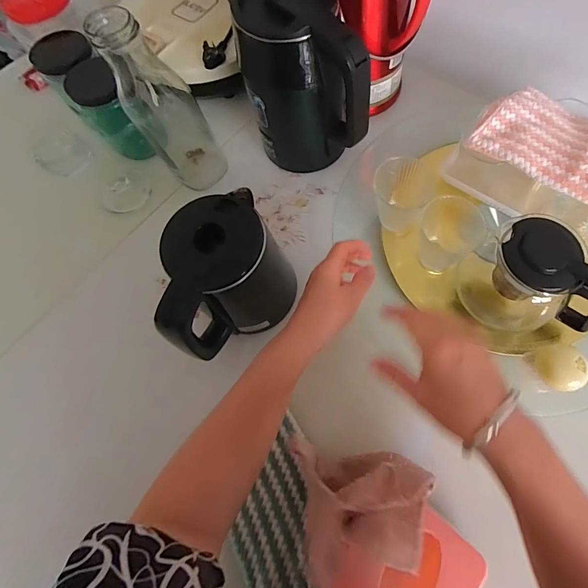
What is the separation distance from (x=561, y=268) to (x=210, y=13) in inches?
26.52

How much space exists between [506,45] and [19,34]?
0.80 m

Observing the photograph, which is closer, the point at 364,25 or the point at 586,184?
the point at 586,184

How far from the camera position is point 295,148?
55.2 cm

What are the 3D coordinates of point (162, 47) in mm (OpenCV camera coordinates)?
(-210, -407, 584)

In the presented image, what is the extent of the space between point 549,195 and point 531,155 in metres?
0.10

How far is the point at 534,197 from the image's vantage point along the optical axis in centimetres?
46.1

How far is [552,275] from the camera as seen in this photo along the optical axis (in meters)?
0.34

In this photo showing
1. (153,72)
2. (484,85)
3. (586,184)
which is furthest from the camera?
(484,85)

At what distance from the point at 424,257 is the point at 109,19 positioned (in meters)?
0.47

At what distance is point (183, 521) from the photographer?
33.9 cm

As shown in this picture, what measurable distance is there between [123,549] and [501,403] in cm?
27.5

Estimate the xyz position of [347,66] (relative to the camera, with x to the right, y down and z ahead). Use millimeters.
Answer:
(59, -245, 359)

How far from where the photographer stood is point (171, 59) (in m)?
0.57

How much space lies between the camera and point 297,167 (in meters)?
0.59

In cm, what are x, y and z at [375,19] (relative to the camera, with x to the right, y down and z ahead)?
(11.6, -39.0, 46.0)

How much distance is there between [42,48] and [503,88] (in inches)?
28.54

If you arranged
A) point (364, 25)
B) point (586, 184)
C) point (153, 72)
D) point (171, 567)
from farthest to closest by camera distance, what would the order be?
point (364, 25) > point (153, 72) > point (586, 184) > point (171, 567)

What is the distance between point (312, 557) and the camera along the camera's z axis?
362 mm

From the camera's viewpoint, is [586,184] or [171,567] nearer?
[171,567]

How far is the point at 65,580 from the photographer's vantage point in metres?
0.27

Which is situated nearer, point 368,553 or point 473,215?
point 368,553

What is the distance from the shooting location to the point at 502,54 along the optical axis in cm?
50.2
